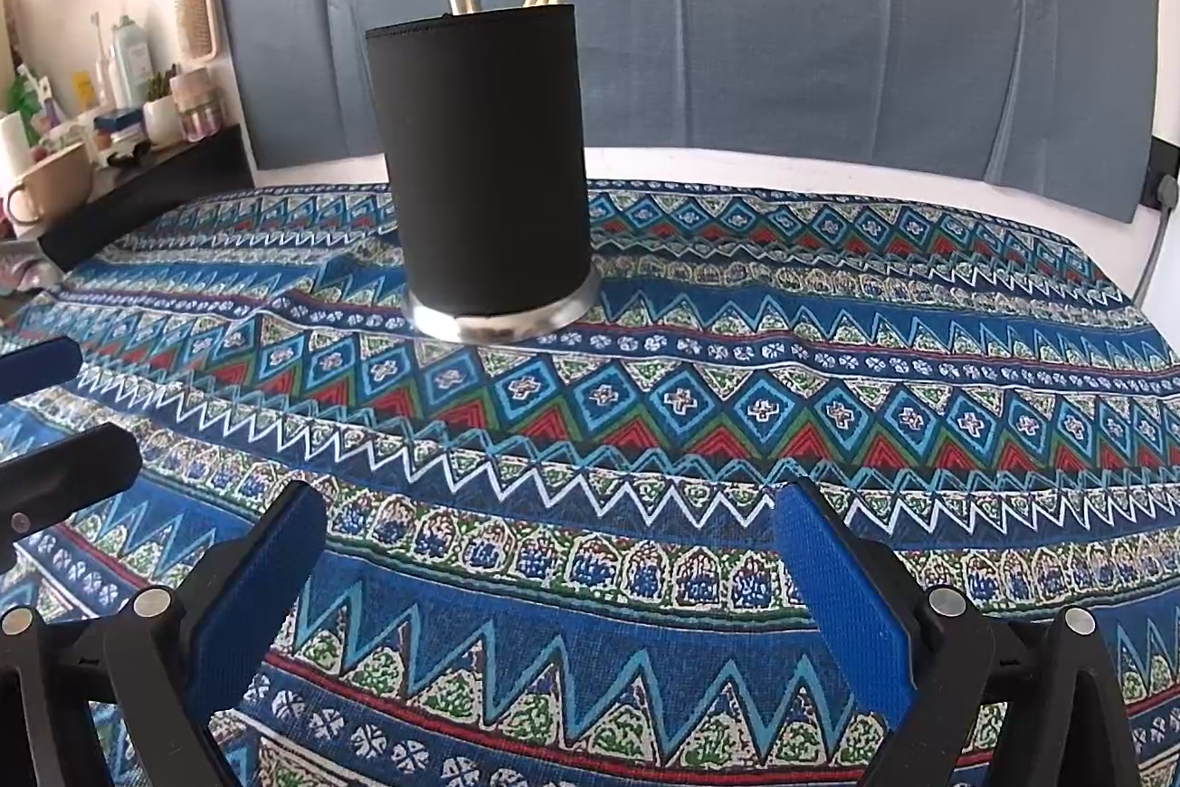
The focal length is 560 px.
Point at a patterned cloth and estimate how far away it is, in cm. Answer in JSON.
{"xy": [551, 655], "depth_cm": 14.9}
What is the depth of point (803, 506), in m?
0.092
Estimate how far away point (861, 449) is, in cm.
20.4
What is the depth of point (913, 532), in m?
0.164
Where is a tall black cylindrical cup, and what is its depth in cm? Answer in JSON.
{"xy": [476, 100], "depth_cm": 23.3}
